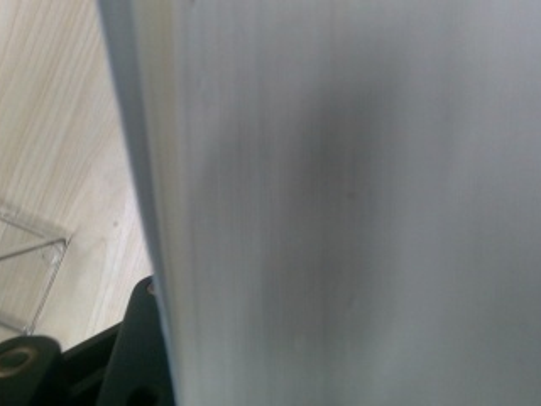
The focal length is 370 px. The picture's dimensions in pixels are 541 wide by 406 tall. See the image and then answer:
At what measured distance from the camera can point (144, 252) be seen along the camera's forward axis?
0.889 feet

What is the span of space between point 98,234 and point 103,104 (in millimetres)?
97

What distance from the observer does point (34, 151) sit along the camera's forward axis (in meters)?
0.264

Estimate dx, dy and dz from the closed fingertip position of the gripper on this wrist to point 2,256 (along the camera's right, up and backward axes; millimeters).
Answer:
(-207, -33, -153)

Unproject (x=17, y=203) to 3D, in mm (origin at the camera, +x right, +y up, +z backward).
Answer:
(-190, -1, -266)

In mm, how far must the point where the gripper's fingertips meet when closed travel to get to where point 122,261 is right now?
200

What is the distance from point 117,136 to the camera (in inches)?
10.51

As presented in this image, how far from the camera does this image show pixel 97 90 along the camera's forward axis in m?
0.265

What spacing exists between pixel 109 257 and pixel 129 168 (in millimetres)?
69

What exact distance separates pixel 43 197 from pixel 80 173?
3.3cm

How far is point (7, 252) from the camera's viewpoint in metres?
0.267

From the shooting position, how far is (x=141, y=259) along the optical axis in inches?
10.73

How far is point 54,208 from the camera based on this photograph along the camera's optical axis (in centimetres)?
26.7

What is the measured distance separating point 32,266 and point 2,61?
0.153 m

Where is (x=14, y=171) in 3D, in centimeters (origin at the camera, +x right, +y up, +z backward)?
(-19.1, 2.3, -26.4)

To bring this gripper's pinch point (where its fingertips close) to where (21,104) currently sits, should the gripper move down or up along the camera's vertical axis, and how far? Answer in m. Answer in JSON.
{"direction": "up", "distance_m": 0.081}

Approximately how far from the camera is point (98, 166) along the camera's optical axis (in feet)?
0.877

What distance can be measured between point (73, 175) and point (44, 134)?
0.037m

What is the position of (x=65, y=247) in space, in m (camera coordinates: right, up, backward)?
(-0.155, -0.034, -0.269)

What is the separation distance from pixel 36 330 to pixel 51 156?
13.4 cm

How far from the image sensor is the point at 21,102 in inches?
10.32
